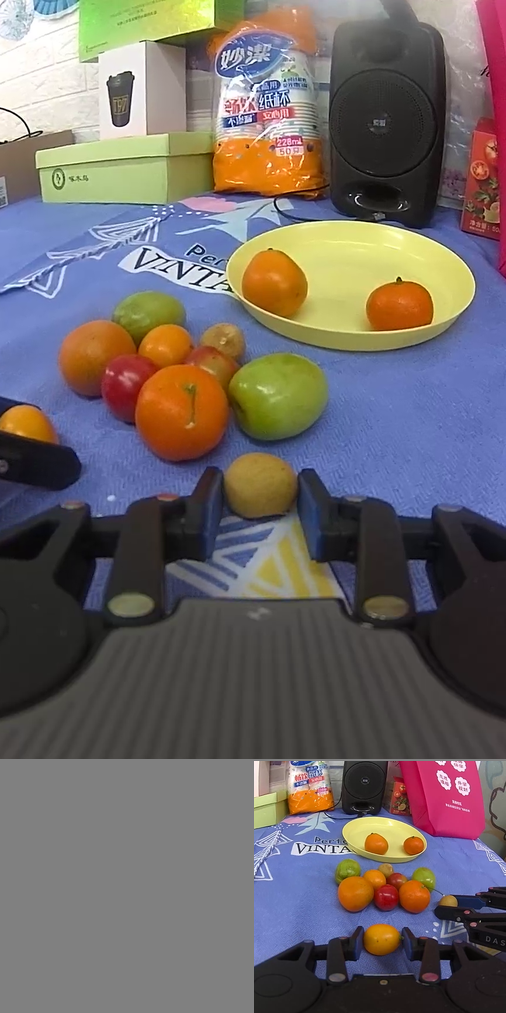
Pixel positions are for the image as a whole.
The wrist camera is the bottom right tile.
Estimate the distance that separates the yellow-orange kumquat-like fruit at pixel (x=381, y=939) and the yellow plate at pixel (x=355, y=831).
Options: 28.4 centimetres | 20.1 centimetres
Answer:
28.4 centimetres
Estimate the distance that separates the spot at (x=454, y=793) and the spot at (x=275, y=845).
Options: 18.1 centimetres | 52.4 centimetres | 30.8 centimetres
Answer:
52.4 centimetres
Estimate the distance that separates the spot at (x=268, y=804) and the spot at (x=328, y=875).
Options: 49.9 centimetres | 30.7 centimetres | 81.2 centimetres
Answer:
30.7 centimetres
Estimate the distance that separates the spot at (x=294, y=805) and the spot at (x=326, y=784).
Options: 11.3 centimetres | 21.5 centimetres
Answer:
11.3 centimetres
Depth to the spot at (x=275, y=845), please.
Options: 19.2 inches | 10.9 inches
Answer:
10.9 inches
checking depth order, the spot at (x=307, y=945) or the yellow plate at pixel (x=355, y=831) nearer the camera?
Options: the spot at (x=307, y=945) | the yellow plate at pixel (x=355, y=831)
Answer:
the spot at (x=307, y=945)
